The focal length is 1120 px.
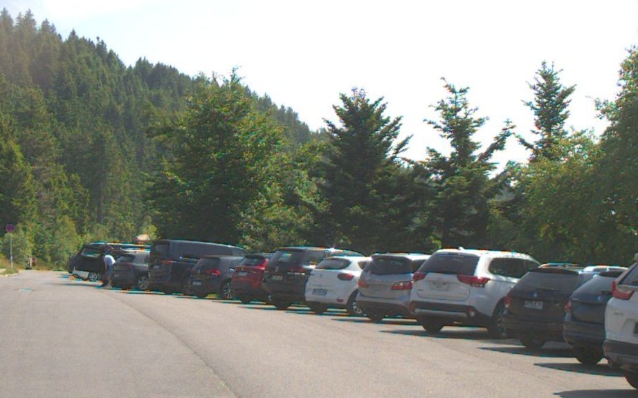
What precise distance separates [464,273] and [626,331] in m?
9.11

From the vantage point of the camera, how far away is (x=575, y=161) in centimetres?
3043

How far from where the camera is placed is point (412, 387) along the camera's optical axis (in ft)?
41.1

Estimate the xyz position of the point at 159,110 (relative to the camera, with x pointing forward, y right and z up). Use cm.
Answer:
(6030, -865, 460)

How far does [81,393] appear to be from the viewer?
10.8m

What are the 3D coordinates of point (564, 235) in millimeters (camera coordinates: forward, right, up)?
(32001, 6779, -991)

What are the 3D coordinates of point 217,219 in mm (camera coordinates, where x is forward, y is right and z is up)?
(50199, -4579, -875)

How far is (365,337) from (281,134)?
102ft

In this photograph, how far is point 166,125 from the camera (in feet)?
196

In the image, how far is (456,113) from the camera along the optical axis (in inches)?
1747

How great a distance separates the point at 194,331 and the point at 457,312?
18.4ft

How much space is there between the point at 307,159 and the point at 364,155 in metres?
7.76

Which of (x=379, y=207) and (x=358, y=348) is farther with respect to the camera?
(x=379, y=207)

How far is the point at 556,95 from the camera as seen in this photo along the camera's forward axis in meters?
42.3

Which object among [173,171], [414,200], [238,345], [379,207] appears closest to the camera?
[238,345]

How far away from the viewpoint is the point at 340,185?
45339mm

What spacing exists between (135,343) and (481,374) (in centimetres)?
525

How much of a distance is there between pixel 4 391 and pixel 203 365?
340 centimetres

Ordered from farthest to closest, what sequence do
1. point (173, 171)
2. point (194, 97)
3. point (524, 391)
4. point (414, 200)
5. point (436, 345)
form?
point (173, 171) → point (194, 97) → point (414, 200) → point (436, 345) → point (524, 391)

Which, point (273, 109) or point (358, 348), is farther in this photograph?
point (273, 109)

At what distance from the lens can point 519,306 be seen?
1939cm

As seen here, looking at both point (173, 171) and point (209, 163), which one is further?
point (173, 171)

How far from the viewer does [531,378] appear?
14.1m
